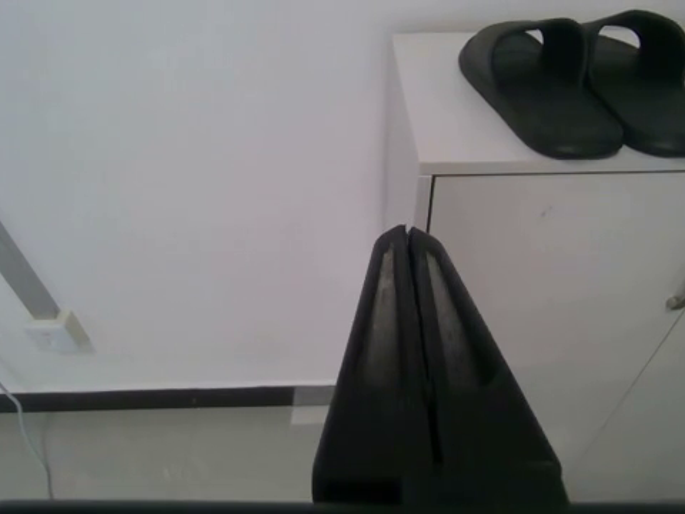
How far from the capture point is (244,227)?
75.5 cm

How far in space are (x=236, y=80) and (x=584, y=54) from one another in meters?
0.410

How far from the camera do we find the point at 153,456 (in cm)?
101.8

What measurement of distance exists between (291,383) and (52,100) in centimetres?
69.8

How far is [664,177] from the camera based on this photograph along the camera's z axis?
339mm

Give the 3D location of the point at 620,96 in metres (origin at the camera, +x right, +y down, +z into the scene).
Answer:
(0.230, -0.133, 0.371)

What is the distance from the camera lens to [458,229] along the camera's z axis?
0.365 meters

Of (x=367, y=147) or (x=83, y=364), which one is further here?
(x=83, y=364)

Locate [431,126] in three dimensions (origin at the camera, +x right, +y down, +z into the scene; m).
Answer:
(0.071, -0.104, 0.367)

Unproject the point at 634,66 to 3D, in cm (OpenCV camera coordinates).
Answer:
(26.9, -17.6, 41.3)

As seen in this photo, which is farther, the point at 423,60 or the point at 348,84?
the point at 348,84

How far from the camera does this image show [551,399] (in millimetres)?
553

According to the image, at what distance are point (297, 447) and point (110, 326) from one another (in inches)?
18.21

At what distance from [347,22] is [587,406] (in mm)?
564

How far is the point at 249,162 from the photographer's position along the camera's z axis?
26.66 inches

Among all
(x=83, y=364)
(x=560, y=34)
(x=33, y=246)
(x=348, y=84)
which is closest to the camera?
(x=560, y=34)

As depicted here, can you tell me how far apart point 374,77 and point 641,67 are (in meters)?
0.305

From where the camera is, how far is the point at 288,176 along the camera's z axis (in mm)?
692

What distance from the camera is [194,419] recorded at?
1.070m

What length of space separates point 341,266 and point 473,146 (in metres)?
0.487

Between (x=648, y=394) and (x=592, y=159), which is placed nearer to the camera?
(x=592, y=159)

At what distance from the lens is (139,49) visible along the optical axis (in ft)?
1.907

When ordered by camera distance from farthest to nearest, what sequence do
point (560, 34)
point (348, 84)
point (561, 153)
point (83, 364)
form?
1. point (83, 364)
2. point (348, 84)
3. point (560, 34)
4. point (561, 153)
